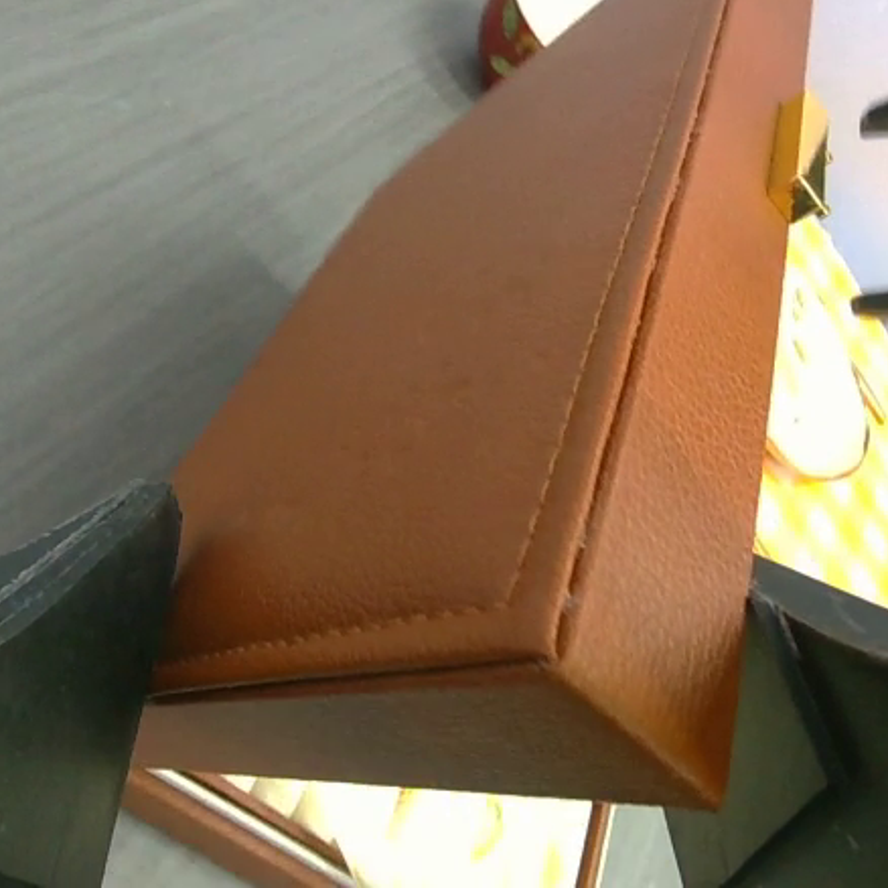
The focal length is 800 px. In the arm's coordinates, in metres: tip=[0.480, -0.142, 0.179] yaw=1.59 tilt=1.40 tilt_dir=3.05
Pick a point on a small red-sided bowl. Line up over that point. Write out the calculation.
Small red-sided bowl: pixel (511, 21)
Spot straight below the gripper: (389, 503)
Gap right in the image ≈ 0.143 m
Gap up in the image ≈ 0.358 m
Image right, in the arm's axes = (cos(yaw), sin(yaw)) = (cos(1.59), sin(1.59)) = (-0.019, 1.000)
Image up, in the arm's axes = (-sin(yaw), cos(yaw)) = (-1.000, -0.019)
Move = gap right × image right + gap up × image up = 0.143 × (-0.019, 1.000) + 0.358 × (-1.000, -0.019) = (-0.361, 0.136) m
Goal = tip + move = (0.480, -0.142) + (-0.361, 0.136) = (0.119, -0.006) m
Length of the move = √((-0.361)² + 0.136²) = 0.386 m
Lined up before moving (within 0.02 m)? 0.386 ≥ 0.02, so no
